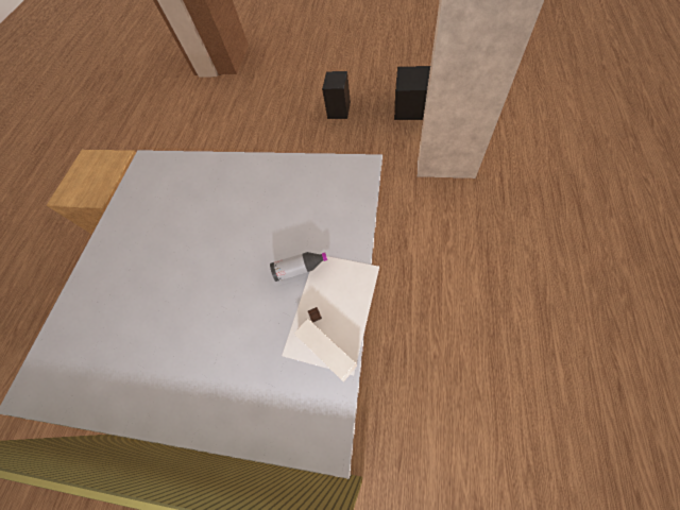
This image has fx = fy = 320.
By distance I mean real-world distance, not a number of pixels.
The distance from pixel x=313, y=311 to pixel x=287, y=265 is 18.3 cm.
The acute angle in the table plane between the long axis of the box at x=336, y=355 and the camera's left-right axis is 42°.
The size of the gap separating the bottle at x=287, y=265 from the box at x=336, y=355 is 17.1 cm.
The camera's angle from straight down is 28°.
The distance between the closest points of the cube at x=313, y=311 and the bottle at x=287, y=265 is 13.3 cm.
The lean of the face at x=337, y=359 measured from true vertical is 90°.
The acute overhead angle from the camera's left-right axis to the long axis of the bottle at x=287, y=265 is 16°.
